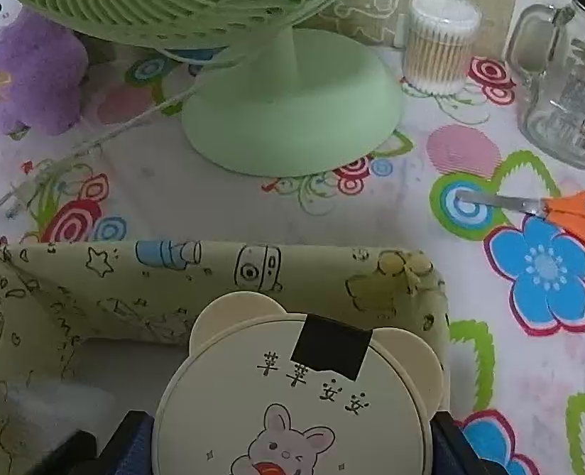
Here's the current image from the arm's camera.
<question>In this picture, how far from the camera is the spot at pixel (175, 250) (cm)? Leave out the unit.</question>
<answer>15.9</answer>
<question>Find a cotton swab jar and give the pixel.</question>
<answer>(439, 42)</answer>
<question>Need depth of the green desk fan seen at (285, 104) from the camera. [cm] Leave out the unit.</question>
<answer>31.2</answer>
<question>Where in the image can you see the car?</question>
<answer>Not in the image</answer>
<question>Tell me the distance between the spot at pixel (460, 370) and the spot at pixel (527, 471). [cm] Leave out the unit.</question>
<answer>6.9</answer>
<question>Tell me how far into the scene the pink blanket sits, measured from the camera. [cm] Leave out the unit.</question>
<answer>No pink blanket visible</answer>
